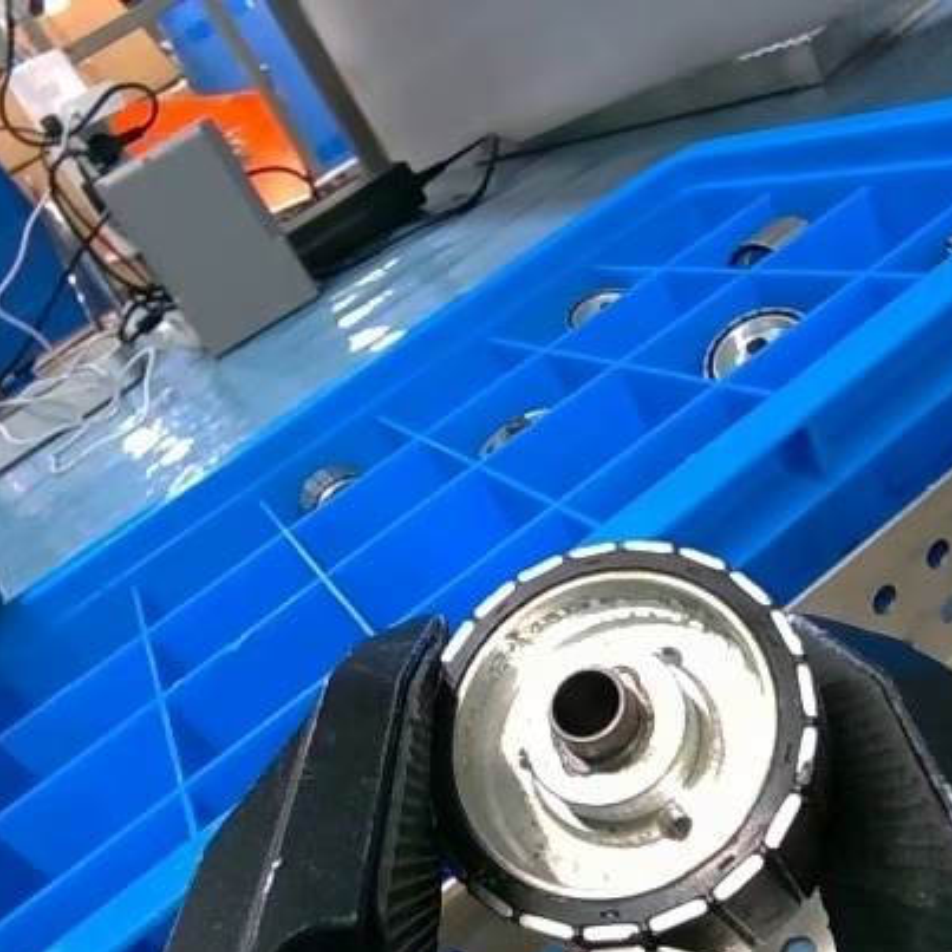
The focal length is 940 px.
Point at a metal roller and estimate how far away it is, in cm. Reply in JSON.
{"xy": [631, 773], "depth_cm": 7.7}
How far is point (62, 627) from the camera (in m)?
0.330
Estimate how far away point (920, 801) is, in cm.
6.5
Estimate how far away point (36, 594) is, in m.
0.326
